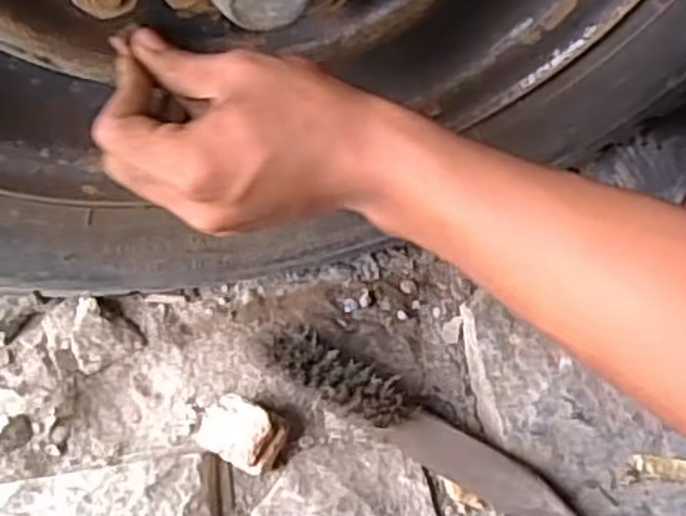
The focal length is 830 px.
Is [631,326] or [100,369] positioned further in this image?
[100,369]

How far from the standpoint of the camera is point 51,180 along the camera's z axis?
462 millimetres

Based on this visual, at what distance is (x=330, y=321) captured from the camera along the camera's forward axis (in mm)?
594

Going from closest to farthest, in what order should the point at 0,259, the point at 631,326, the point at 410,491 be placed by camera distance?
the point at 631,326
the point at 0,259
the point at 410,491

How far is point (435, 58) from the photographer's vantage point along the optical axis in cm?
49.1

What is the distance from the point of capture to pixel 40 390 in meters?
0.580

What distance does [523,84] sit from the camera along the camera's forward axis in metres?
0.479

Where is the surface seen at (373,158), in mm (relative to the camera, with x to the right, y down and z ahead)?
(13, -42, 353)

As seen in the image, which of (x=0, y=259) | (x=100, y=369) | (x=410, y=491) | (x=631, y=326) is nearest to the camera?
(x=631, y=326)

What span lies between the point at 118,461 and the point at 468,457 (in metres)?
0.231

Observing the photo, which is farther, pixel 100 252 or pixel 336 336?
pixel 336 336

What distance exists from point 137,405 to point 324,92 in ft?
1.065

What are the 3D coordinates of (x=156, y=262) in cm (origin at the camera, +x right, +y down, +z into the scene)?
(-11.8, 0.3, 53.1)

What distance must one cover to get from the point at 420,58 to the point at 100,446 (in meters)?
0.334

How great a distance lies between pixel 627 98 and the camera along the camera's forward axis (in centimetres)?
49.0

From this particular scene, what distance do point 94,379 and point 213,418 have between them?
117 mm

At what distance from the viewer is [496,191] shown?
325mm

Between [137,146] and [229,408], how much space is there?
0.741 ft

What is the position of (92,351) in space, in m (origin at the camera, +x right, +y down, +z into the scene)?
(-0.176, 0.066, 0.589)

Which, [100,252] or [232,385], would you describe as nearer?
[100,252]

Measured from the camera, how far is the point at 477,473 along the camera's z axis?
52.2cm

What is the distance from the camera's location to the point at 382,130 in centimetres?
34.9

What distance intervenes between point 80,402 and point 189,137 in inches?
11.93
